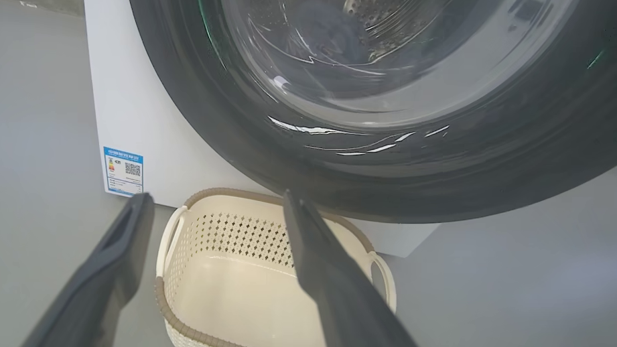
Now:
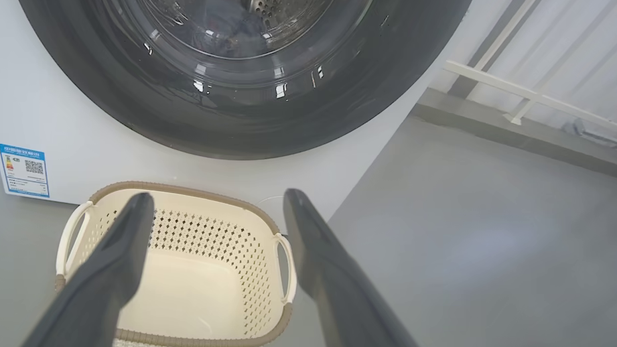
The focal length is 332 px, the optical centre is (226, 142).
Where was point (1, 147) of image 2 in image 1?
[105, 149]
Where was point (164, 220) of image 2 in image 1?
[251, 229]
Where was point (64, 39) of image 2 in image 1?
[173, 53]
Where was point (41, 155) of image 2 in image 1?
[140, 158]
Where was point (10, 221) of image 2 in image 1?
[109, 218]
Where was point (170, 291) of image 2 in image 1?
[255, 300]
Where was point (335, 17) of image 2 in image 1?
[454, 24]
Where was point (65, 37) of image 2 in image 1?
[174, 50]
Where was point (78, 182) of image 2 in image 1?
[170, 185]
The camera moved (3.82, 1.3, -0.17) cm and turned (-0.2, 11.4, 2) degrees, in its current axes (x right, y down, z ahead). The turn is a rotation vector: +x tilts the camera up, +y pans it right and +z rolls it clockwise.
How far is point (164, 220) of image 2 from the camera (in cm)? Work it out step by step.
In image 1: (251, 229)
Lens distortion: small
Without the rotation = (251, 229) rotated by (0.2, -11.4, -2) degrees = (188, 228)
Parallax in x = 188 - 164 = 24 px
Pixels from centre = 188 - 226 = -38 px
Depth = (focal length · move right - pixels from centre · move ahead) / parallax = (332 · 3.82 - (-38) · (-0.17)) / 24 = (1268.24 - 6.46) / 24 = 1261.78 / 24 = 52.6 cm
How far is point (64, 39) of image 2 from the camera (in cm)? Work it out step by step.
In image 1: (173, 53)
Lens distortion: small
Without the rotation = (173, 53) rotated by (0.2, -11.4, -2) degrees = (99, 50)
Parallax in x = 99 - 64 = 35 px
Pixels from centre = 99 - 226 = -127 px
Depth = (focal length · move right - pixels from centre · move ahead) / parallax = (332 · 3.82 - (-127) · (-0.17)) / 35 = (1268.24 - 21.59) / 35 = 1246.65 / 35 = 35.6 cm
